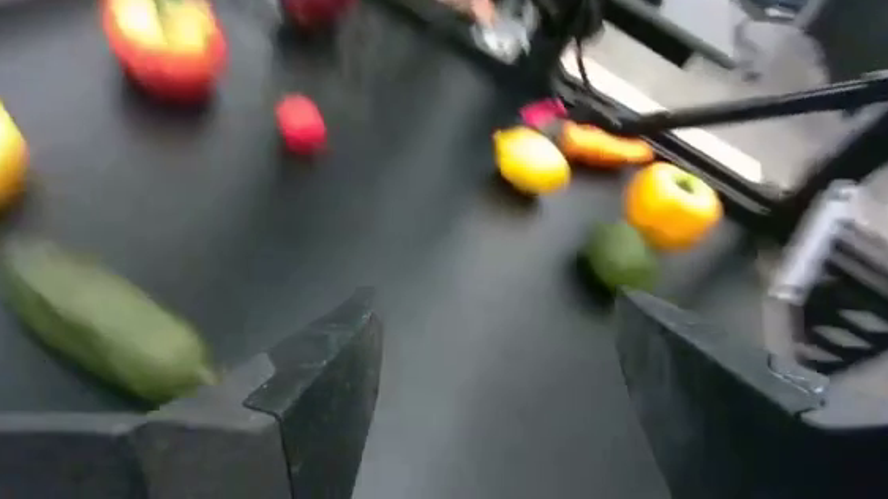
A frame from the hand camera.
**Question:** Does the TCP fall short of the cucumber near (79, 307) after 170 mm along its heading?
**Answer:** no

**Question:** What's the distance from the claw tips to the lemon near (533, 165)?
**Answer:** 384 mm

**Question:** How far do the fingertips need to slide left or right to match up with the cucumber near (79, 307)?
**Answer:** left 200 mm

